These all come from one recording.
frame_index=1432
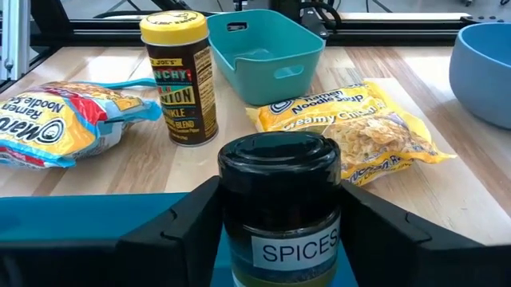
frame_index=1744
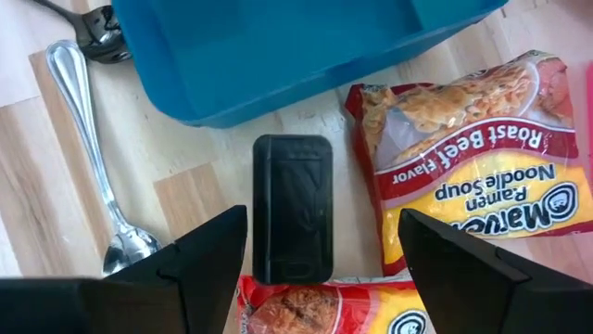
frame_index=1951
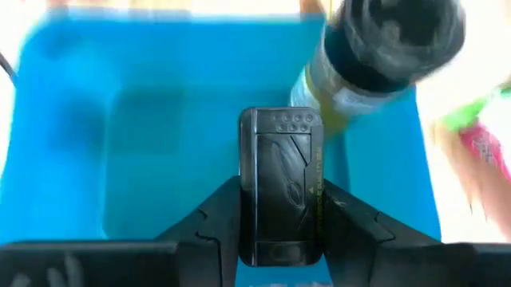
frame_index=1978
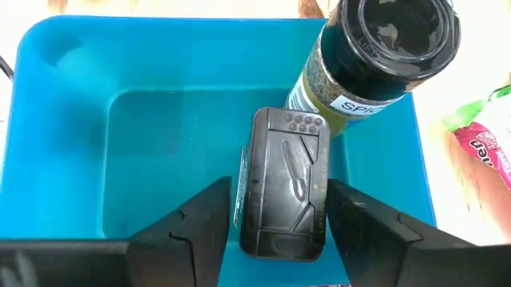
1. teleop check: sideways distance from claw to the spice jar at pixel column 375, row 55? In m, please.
Around 0.029 m to the right.
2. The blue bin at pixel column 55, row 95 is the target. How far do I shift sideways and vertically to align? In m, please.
0.115 m to the left and 0.033 m up in the end effector's frame.
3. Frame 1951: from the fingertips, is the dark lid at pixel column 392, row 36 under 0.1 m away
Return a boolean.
true
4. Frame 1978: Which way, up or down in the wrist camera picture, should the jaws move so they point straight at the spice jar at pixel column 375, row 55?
The gripper should go up.
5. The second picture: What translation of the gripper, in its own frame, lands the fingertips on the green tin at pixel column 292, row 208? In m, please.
I'd say 0.012 m to the left, 0.006 m up and 0.003 m back.
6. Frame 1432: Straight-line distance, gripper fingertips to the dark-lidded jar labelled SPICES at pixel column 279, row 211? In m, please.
About 0.031 m from the dark-lidded jar labelled SPICES at pixel column 279, row 211.
